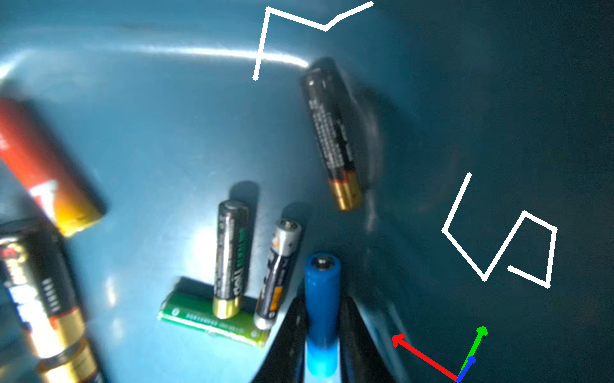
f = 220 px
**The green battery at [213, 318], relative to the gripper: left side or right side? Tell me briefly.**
Easy: left.

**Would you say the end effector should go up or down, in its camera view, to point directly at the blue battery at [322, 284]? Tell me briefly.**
Move up in the image.

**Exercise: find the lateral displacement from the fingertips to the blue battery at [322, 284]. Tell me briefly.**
Probably 0.3 cm to the right.

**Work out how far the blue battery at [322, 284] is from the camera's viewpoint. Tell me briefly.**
I'd estimate 7.6 cm.

